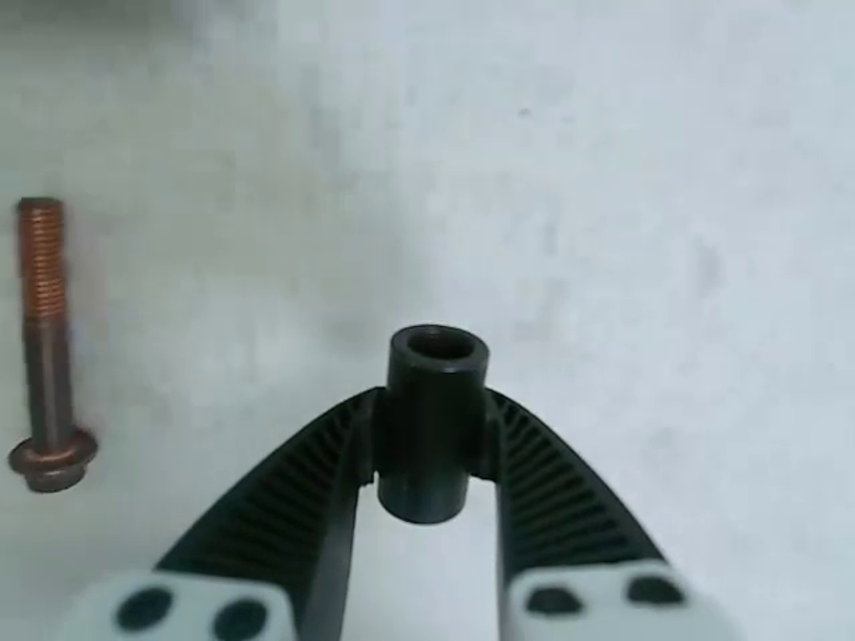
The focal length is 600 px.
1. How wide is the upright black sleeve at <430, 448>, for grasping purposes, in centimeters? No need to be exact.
2 cm
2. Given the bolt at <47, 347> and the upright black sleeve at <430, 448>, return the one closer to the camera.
the upright black sleeve
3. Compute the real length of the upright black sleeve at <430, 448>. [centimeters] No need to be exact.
4 cm
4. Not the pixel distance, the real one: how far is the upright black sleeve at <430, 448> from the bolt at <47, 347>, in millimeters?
100 mm
